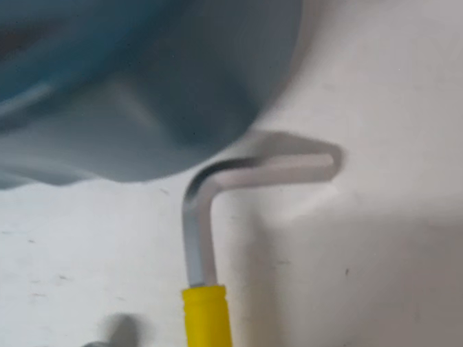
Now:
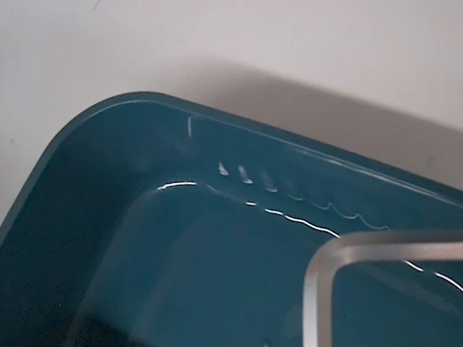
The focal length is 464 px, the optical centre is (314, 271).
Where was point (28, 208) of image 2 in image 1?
out of view
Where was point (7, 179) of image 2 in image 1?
out of view
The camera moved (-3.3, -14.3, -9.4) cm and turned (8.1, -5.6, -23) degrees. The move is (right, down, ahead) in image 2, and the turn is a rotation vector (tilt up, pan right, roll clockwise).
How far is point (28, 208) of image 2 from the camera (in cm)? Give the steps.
In image 1: out of view, so can't triangulate
Estimated depth ≈ 22.1 cm
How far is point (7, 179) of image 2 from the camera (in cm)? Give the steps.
In image 1: out of view, so can't triangulate
Estimated depth ≈ 30.6 cm
